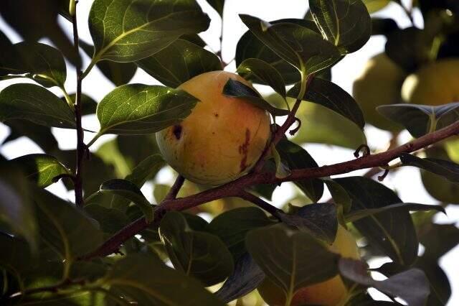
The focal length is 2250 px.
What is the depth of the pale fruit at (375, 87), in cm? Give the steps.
Edge pixels: (382, 52), (378, 128)
True size ≈ 5.2 cm
Size in the image = √((382 − 378)² + (128 − 52)²) = 76 px
Depth = focal length × true size ÷ size in the image = 2250 × 5.2 ÷ 76 = 153.9 cm
